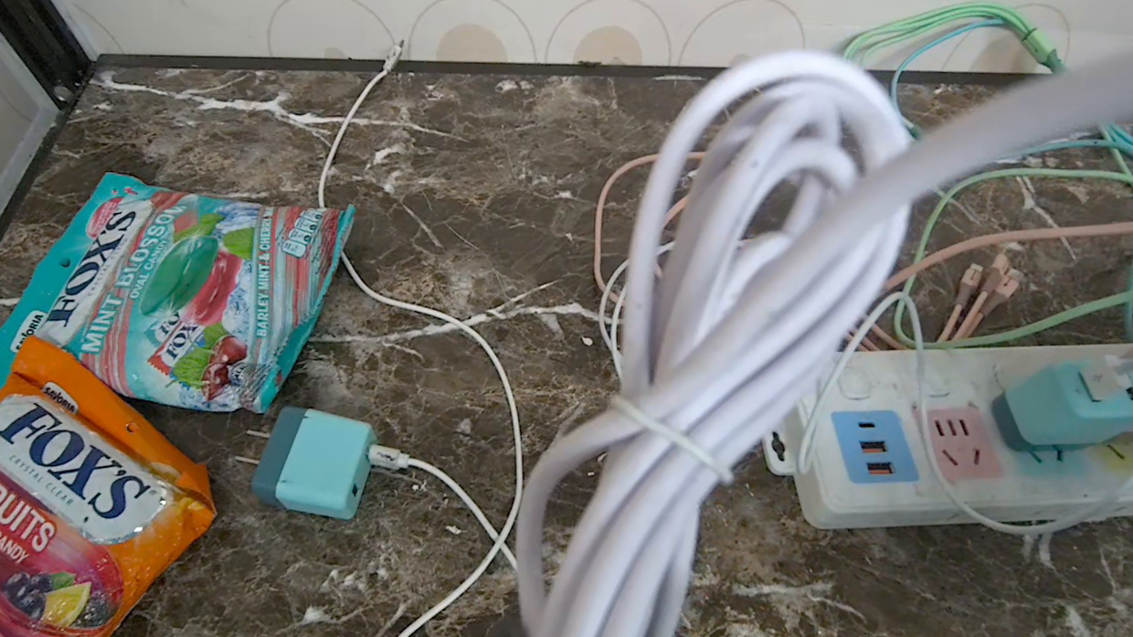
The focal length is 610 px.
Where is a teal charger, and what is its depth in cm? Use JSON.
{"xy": [312, 470], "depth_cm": 28.3}
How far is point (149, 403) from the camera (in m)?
0.328
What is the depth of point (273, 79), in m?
0.459
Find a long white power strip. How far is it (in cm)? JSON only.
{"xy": [866, 484], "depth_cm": 28.5}
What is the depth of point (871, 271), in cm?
7.8
